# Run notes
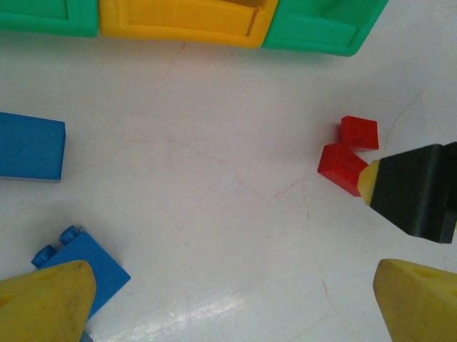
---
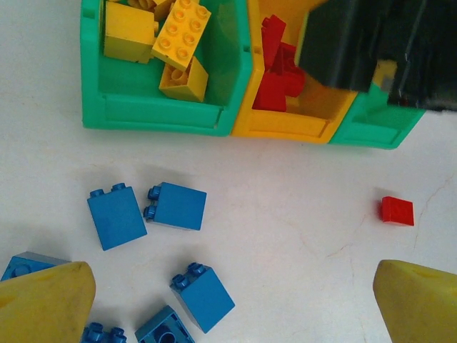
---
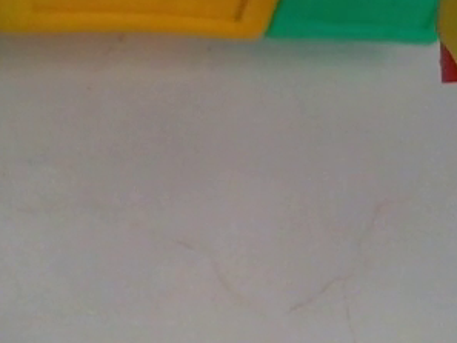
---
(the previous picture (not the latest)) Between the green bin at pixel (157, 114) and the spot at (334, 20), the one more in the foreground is the spot at (334, 20).
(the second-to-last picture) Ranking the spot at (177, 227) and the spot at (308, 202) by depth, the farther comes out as the spot at (308, 202).
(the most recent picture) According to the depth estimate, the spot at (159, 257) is 25.7 cm from the camera.
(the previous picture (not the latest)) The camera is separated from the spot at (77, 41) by 24.2 cm.
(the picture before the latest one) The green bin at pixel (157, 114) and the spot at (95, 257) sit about 12.2 cm from each other.
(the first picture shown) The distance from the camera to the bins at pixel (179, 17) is 18.0 cm.
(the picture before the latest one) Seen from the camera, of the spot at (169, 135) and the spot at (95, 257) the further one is the spot at (169, 135).
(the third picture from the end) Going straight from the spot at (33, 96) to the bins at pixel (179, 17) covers 10.4 cm.
